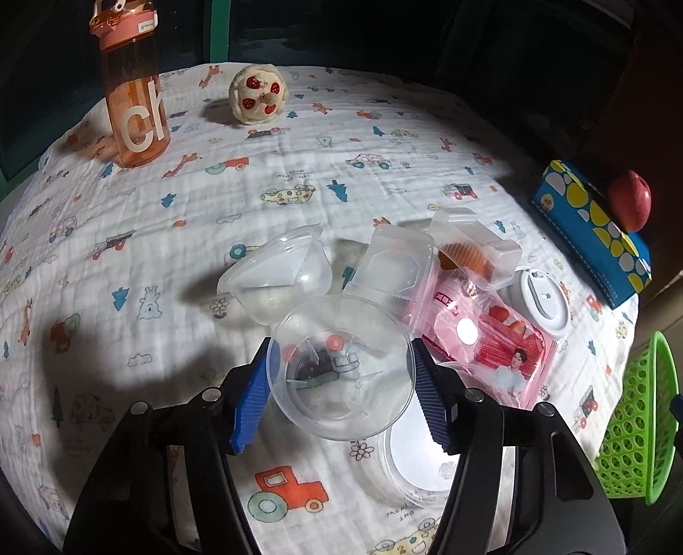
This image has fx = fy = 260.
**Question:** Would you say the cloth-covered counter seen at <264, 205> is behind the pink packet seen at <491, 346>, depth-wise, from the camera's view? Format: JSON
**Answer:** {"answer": true}

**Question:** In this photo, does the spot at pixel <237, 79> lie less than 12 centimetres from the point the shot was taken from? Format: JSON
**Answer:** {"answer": false}

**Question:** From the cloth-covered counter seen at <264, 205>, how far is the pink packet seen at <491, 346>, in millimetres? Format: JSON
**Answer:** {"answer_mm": 215}

